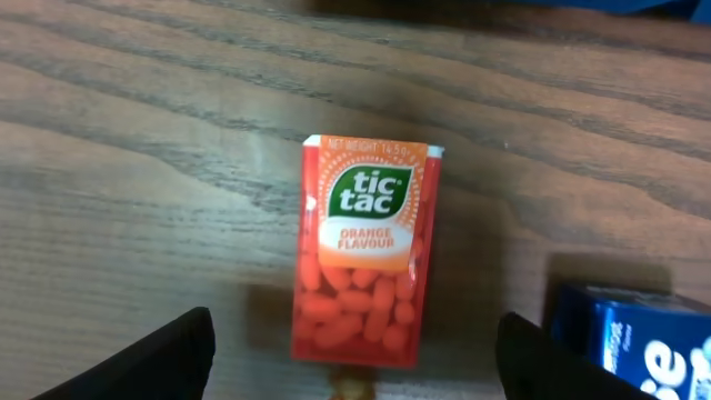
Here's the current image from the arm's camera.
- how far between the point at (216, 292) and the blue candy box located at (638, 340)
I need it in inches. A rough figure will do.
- 5 inches.
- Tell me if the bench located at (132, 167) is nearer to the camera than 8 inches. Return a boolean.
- True
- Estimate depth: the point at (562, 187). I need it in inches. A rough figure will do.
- 4 inches.
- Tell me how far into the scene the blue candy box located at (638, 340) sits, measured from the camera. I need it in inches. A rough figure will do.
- 4 inches.
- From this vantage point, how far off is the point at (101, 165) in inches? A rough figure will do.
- 4 inches.
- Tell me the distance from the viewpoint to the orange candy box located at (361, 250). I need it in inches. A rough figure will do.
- 4 inches.
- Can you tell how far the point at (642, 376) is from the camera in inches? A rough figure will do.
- 4 inches.
